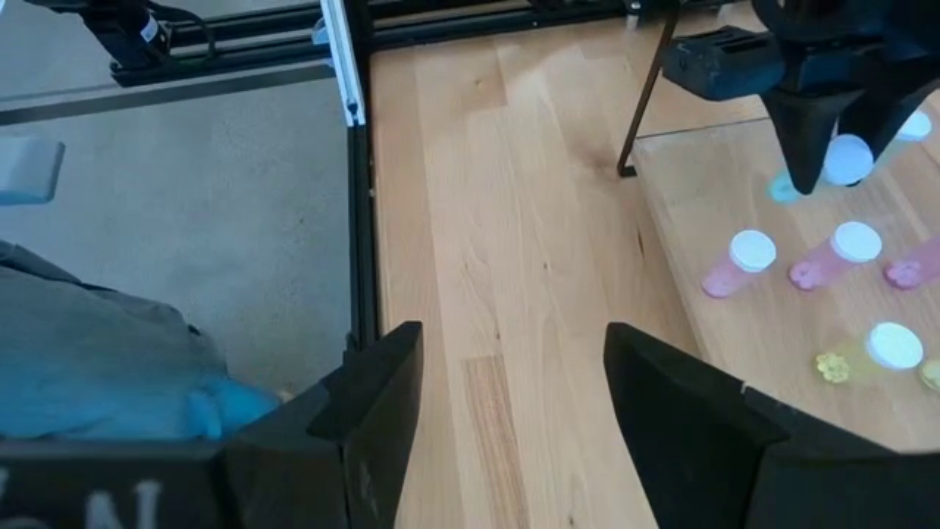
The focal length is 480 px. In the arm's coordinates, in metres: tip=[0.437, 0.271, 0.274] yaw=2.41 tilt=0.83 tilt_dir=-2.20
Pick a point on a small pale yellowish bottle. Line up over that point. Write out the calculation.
Small pale yellowish bottle: at (886, 351)
Where the gripper would land: (525, 455)
Gap right in the picture ≈ 0.209 m
Gap up in the picture ≈ 0.045 m
Picture right, in the arm's axes = (cos(yaw), sin(yaw)) = (cos(2.41), sin(2.41)) = (-0.744, 0.668)
Picture up, in the arm's axes = (-sin(yaw), cos(yaw)) = (-0.668, -0.744)
Move = gap right × picture right + gap up × picture up = 0.209 × (-0.744, 0.668) + 0.045 × (-0.668, -0.744) = (-0.186, 0.106) m
Goal = tip + move = (0.437, 0.271) + (-0.186, 0.106) = (0.251, 0.377) m
Distance to move = √((-0.186)² + 0.106²) = 0.214 m
Lined up to begin with (within 0.02 m)? 0.214 ≥ 0.02, so no
